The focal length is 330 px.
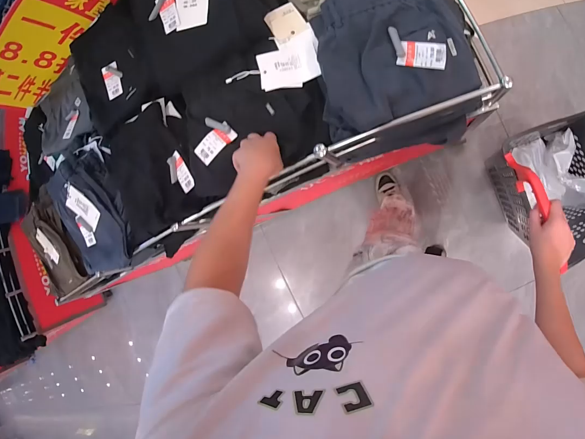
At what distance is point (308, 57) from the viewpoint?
61.8cm

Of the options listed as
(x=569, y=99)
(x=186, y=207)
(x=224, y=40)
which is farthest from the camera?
(x=569, y=99)

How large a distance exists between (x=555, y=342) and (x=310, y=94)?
611 millimetres

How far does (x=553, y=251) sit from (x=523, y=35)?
1.30m

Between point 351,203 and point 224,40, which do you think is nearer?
point 224,40

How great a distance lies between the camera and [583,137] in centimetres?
82.2

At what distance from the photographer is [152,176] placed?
73.6cm

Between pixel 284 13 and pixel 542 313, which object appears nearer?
pixel 542 313

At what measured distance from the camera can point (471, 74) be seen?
1.652 feet

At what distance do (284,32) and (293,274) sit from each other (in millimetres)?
1096

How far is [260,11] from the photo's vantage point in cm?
56.7

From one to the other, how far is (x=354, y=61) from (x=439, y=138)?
0.24 metres

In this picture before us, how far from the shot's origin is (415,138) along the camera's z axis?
62.3cm

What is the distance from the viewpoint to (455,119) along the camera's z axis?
587mm

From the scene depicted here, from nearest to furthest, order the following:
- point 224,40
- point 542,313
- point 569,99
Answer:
1. point 542,313
2. point 224,40
3. point 569,99

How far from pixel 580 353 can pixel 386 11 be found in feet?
2.11

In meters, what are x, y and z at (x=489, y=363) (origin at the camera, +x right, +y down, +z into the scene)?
(0.146, 0.115, 0.208)

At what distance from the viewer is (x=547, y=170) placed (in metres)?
0.95

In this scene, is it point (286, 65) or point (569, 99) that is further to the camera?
point (569, 99)

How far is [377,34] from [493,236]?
1073mm

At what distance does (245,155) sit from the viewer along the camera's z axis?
0.56 metres

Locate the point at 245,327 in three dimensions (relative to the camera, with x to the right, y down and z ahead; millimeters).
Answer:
(-51, 104, 318)

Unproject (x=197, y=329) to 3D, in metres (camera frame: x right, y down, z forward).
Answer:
(-0.094, 0.101, 0.297)
